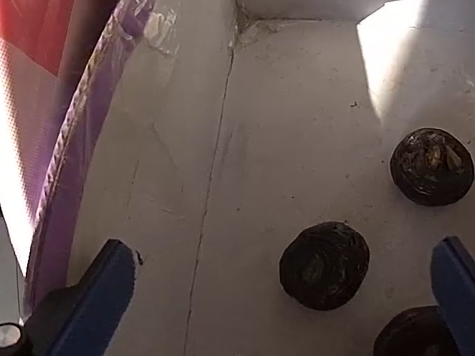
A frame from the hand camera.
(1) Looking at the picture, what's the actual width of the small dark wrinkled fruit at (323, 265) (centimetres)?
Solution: Around 4 cm across.
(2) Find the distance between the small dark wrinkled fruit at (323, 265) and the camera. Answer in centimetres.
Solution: Approximately 18 cm.
